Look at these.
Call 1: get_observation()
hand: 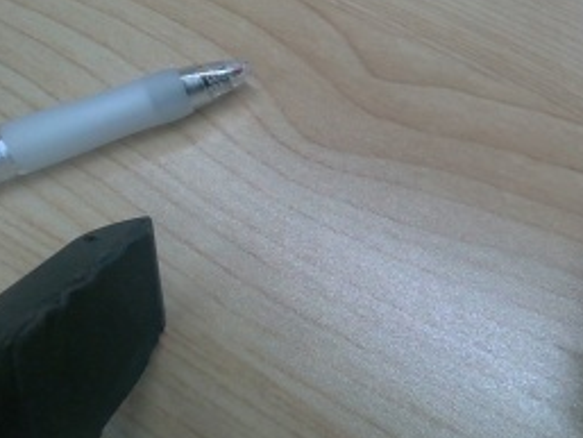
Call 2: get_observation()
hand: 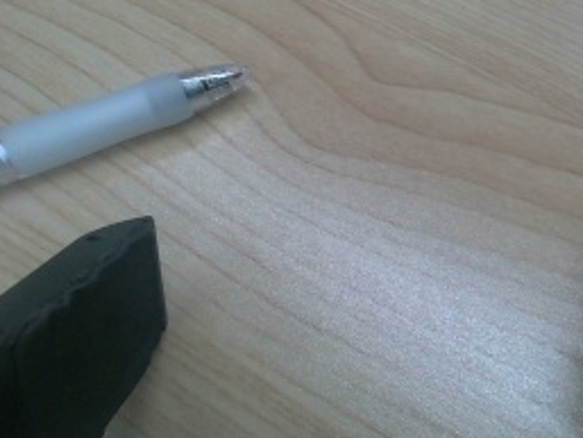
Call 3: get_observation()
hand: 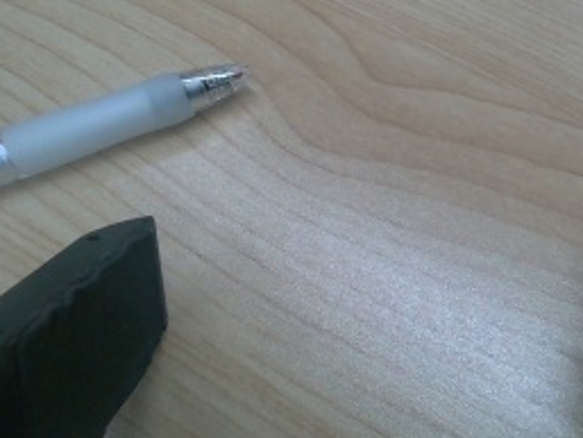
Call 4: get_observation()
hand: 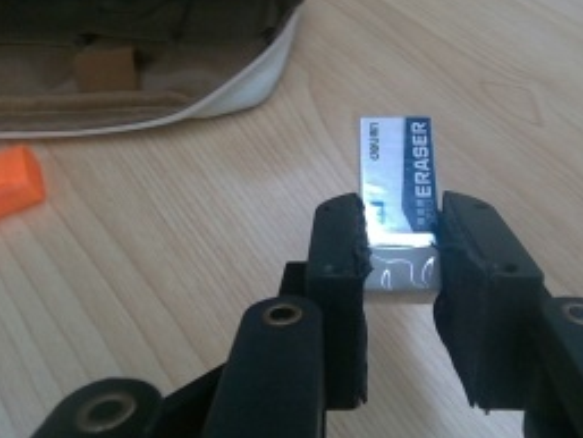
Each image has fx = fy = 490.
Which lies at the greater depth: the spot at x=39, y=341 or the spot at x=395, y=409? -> The spot at x=39, y=341.
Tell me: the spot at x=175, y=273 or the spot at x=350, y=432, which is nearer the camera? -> The spot at x=350, y=432.
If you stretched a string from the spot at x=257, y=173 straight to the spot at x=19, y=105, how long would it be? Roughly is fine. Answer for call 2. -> About 0.06 m.
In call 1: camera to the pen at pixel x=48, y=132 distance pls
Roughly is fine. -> About 0.11 m.
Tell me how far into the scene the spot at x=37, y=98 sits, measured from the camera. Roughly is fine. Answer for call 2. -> About 0.13 m.
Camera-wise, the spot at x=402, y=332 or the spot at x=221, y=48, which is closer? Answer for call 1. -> The spot at x=402, y=332.
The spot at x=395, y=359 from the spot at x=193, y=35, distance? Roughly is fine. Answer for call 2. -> About 0.10 m.
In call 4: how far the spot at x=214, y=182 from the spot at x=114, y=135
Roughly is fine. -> About 0.05 m.
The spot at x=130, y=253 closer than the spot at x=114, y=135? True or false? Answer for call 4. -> True.
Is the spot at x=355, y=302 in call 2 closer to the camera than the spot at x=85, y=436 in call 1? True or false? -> False.
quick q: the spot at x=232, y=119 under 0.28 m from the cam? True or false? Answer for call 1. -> True.
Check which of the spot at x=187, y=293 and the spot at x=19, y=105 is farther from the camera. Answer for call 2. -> The spot at x=19, y=105.
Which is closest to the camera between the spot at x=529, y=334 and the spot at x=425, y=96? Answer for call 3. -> The spot at x=529, y=334.
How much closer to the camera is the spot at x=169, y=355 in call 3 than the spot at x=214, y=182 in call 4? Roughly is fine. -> 0.10 m.
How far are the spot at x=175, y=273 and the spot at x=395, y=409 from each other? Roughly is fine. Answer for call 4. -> About 0.09 m.
